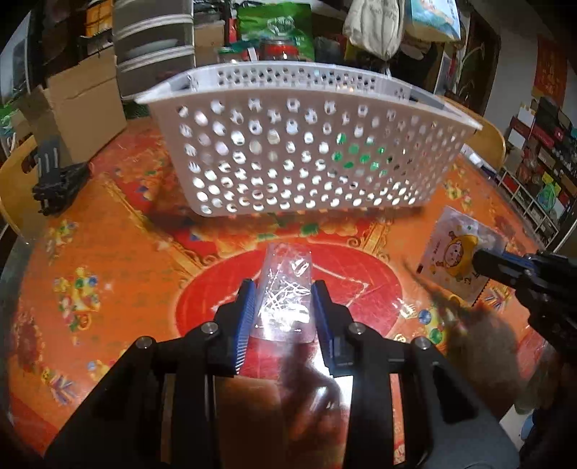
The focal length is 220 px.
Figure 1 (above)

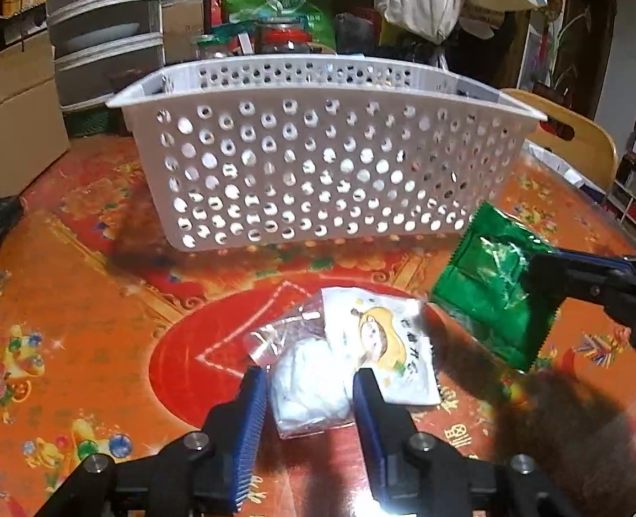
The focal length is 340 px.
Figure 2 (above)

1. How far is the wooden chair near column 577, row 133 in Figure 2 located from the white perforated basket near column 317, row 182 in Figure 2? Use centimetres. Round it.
79 centimetres
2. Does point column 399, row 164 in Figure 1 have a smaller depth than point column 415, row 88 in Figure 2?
yes
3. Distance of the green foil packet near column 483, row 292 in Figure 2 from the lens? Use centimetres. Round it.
16 centimetres
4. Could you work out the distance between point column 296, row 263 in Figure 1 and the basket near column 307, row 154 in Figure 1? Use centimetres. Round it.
8 centimetres
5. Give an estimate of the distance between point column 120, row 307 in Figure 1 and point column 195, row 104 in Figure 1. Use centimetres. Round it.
16 centimetres
